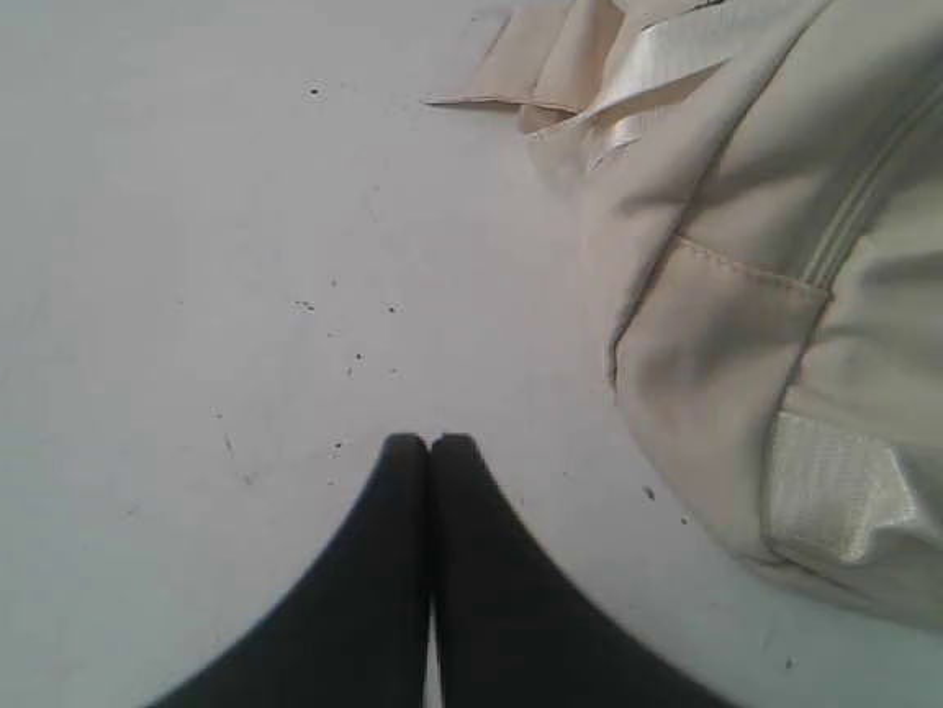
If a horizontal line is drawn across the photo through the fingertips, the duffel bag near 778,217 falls above it.
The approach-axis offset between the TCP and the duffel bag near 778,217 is 102 mm.
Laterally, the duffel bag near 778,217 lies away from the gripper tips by 92 mm to the right.
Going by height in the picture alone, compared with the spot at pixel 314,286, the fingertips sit lower.
